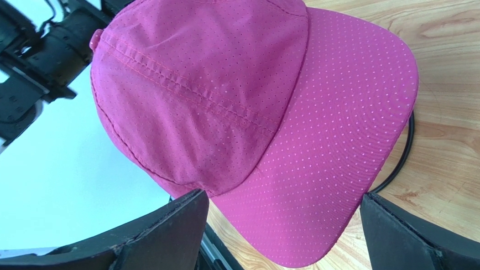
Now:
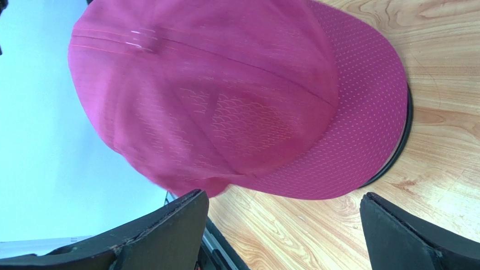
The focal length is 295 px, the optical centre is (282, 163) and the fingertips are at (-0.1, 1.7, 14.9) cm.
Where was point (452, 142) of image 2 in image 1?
[452, 156]
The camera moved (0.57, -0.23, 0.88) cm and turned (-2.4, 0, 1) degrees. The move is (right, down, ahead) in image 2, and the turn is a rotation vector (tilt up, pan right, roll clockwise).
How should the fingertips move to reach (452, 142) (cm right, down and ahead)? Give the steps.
Match in image 1: (452, 156)
Lens distortion: small
Without the rotation = (452, 156) rotated by (2.4, 0, -1) degrees = (452, 141)
Disparity in y = 141 - 142 = -1 px, too small to triangulate
Estimated depth: about 23.3 cm
Right of the camera: about 13.6 cm
Down from the camera: about -1.6 cm
From the fingertips = (right, down, depth) - fingertips = (13.6, -1.6, 23.3) - (-0.1, 1.7, 14.9) = (13.7, -3.3, 8.4) cm
Is that point where the fingertips would close? no
